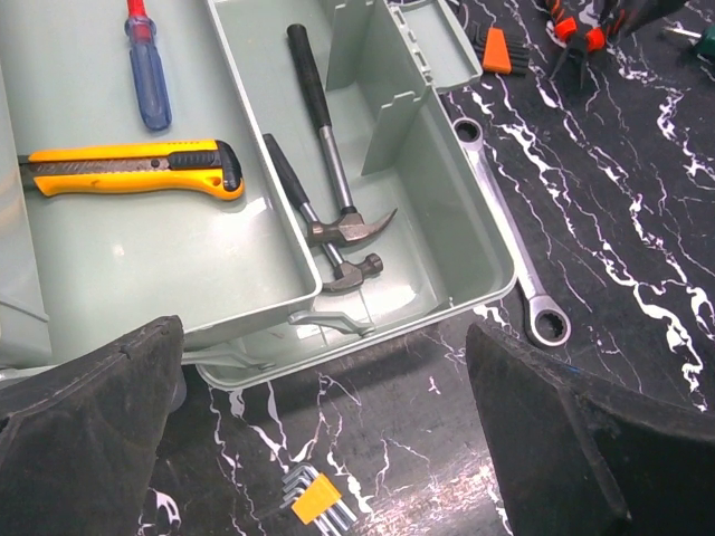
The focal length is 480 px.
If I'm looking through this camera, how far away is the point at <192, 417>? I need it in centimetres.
Maybe 37.1 cm.

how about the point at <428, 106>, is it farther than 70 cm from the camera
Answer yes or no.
No

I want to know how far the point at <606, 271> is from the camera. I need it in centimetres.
Approximately 45.3 cm.

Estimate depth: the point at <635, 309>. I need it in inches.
17.5 in from the camera.

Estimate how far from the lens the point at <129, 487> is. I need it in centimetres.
Around 10.8 cm.

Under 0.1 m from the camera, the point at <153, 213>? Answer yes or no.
No

